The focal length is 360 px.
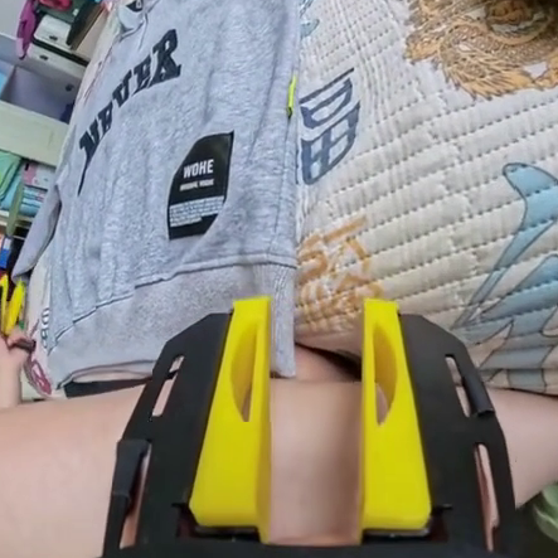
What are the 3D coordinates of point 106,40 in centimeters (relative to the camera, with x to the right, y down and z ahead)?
(-68.2, -92.4, 115.1)

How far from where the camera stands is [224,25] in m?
0.364

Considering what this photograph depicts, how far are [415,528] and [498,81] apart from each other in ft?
0.735

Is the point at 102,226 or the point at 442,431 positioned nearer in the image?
the point at 442,431

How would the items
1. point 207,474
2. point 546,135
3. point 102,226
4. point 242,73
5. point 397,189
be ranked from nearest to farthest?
point 207,474
point 546,135
point 397,189
point 242,73
point 102,226

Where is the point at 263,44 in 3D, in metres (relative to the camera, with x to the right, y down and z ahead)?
(-0.019, -0.228, 0.312)

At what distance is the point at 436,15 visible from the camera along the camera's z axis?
20.4cm

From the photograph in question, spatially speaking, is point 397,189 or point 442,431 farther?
point 397,189

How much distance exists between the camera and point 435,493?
0.185ft

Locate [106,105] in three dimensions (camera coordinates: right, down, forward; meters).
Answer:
(-0.350, -0.350, 0.640)

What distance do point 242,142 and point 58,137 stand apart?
3.353 m

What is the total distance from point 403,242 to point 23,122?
11.458ft

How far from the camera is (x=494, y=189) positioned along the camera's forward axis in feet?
0.550

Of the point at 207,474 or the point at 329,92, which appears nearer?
the point at 207,474

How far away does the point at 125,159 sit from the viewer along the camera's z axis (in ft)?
1.578

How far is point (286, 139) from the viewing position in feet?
0.834

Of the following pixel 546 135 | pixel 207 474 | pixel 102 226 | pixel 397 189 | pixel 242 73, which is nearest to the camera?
pixel 207 474

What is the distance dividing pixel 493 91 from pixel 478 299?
0.123m

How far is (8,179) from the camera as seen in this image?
2414 mm

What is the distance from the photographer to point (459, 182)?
0.182 meters

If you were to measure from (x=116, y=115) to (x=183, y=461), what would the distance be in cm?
64.0

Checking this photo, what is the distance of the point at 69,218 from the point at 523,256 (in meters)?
0.732

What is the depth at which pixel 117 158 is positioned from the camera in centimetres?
50.5
